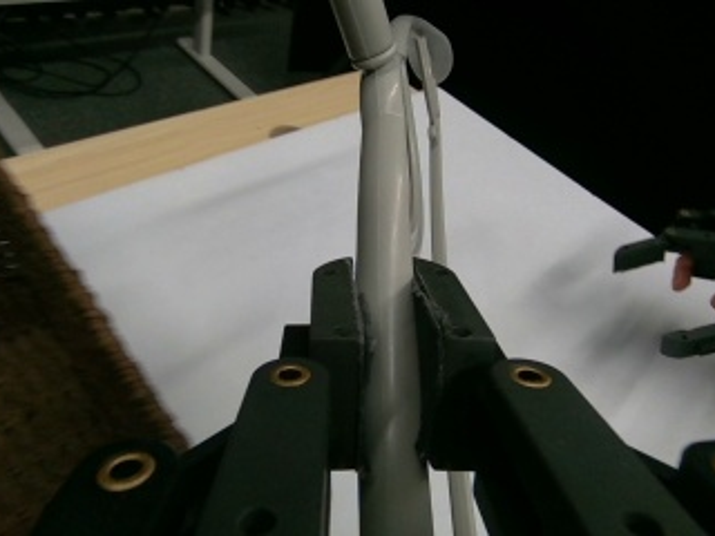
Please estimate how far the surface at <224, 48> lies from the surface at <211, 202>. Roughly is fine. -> approx. 184 cm
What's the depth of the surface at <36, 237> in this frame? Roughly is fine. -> approx. 20 cm
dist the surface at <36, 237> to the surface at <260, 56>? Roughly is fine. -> approx. 203 cm
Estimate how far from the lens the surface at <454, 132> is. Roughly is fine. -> approx. 60 cm
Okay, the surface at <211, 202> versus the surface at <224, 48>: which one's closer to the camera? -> the surface at <211, 202>
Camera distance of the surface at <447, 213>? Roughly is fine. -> approx. 50 cm
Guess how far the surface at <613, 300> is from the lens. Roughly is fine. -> approx. 48 cm
